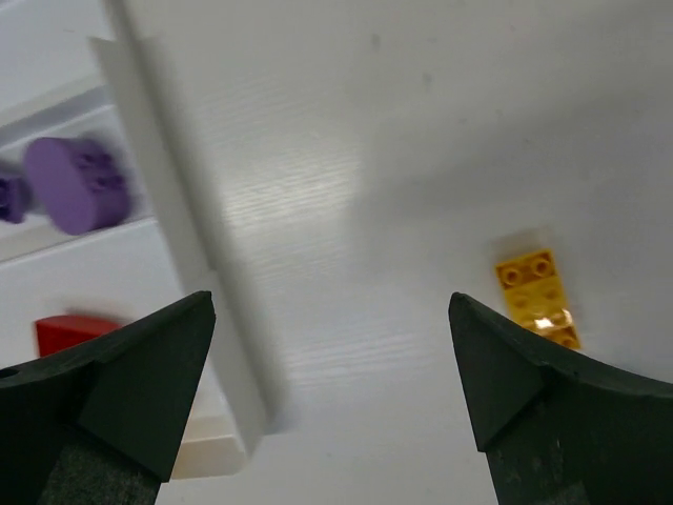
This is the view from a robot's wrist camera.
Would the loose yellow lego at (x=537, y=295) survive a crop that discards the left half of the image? yes
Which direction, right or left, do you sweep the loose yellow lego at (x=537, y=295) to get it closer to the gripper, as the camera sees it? left
